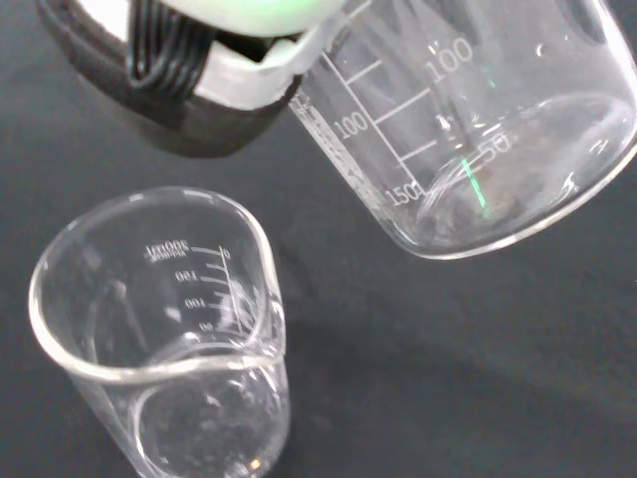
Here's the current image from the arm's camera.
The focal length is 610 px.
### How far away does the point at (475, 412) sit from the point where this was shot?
The depth is 252 mm.

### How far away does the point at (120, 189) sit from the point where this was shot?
The depth is 342 mm.

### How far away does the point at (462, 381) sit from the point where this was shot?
The depth is 261 mm.

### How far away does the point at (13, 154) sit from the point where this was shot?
The depth is 363 mm.

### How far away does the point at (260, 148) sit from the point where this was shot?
The depth is 360 mm.

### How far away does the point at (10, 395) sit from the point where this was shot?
The depth is 262 mm.

